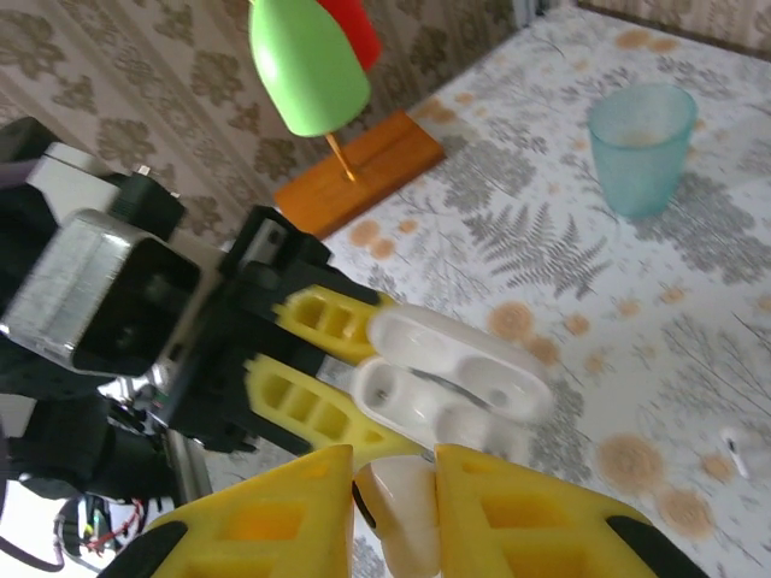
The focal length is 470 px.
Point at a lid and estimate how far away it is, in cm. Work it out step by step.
Pixel: (416, 337)
Edges: (375, 316), (554, 403)
Apparent size = sqrt((554 - 375)**2 + (403 - 316)**2) = 199 px
Actual size ~ 5.9 cm
Depth = focal length * actual size / apparent size = 470 * 5.9 / 199 = 13.9 cm
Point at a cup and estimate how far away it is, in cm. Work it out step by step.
Pixel: (641, 127)
Edges: (643, 84), (643, 217)
Apparent size = 217 - 84 = 133 px
Actual size ~ 11.3 cm
Depth = focal length * actual size / apparent size = 470 * 11.3 / 133 = 39.9 cm
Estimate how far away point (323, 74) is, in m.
0.373
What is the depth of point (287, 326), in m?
0.172
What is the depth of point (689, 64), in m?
0.515
